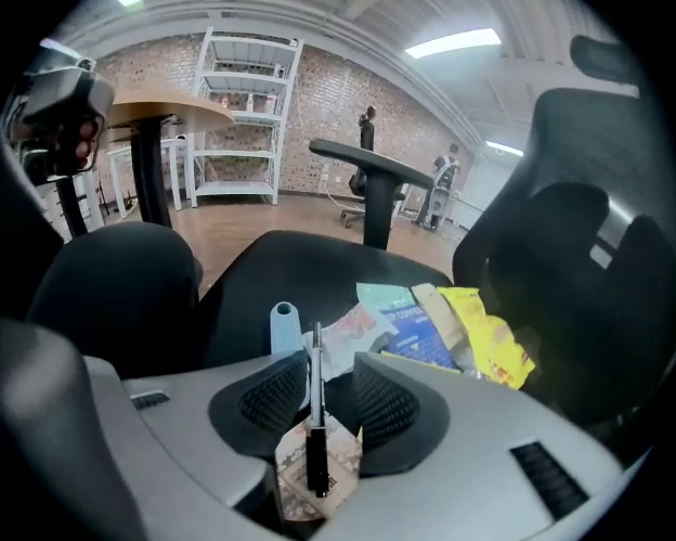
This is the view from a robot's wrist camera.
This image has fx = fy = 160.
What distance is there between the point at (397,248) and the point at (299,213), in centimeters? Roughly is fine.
110
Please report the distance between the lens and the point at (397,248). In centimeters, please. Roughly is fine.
154
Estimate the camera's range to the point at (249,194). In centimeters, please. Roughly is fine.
195
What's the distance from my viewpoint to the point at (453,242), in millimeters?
2412
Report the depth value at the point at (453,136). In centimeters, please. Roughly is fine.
267
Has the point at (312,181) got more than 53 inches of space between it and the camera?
Yes
